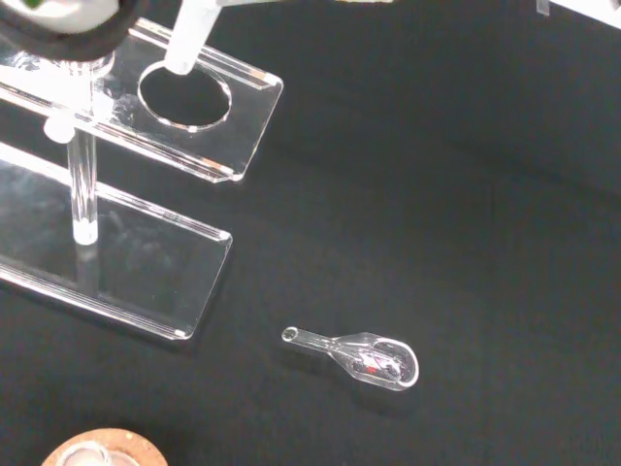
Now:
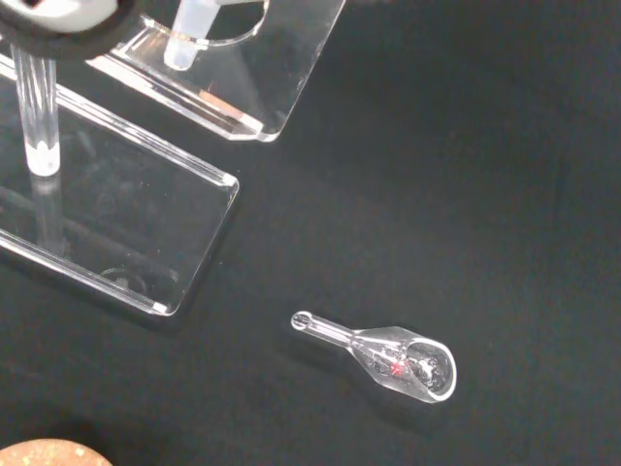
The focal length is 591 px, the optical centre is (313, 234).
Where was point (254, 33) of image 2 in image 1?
[224, 119]
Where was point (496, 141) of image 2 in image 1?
[434, 188]
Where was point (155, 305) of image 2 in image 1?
[176, 331]
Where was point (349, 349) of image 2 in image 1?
[329, 353]
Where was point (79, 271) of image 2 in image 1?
[117, 312]
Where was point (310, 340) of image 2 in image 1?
[298, 350]
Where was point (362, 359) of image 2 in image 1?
[341, 361]
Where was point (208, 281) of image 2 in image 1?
[214, 311]
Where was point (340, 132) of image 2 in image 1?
[307, 193]
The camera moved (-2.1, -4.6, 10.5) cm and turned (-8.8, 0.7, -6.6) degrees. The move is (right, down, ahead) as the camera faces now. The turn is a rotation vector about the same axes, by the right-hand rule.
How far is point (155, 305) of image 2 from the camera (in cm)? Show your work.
Same point in image 1: (176, 331)
Lens distortion: small
With the camera's turn undone = (176, 331) rotated by (8.8, -0.7, 6.6) degrees = (165, 223)
Disparity in y = 223 − 305 = -82 px
Pixels from centre = 223 − 234 = -11 px
Depth = (focal length × move down − pixels from centre × move ahead) ÷ disparity = (591 × (-4.6) − (-11) × 10.5) ÷ (-82) = (-2718.6 − (-115.5)) ÷ (-82) = -2603.1 ÷ (-82) = 31.7 cm
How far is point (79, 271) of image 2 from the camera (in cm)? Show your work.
Same point in image 1: (117, 312)
Lens distortion: small
With the camera's turn undone = (117, 312) rotated by (8.8, -0.7, 6.6) degrees = (108, 198)
Disparity in y = 198 − 271 = -73 px
Pixels from centre = 198 − 234 = -36 px
Depth = (focal length × move down − pixels from centre × move ahead) ÷ disparity = (591 × (-4.6) − (-36) × 10.5) ÷ (-73) = (-2718.6 − (-378)) ÷ (-73) = -2340.6 ÷ (-73) = 32.1 cm
